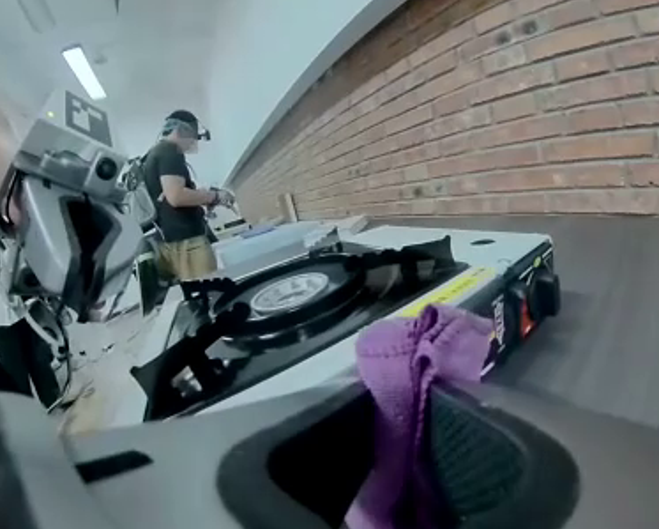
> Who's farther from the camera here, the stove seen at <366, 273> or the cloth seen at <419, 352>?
stove
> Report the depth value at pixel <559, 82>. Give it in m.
0.350
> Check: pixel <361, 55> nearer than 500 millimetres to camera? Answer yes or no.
no
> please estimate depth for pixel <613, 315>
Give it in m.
0.155
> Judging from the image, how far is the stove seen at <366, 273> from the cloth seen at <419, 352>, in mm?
117
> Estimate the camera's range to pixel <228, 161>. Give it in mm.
3051
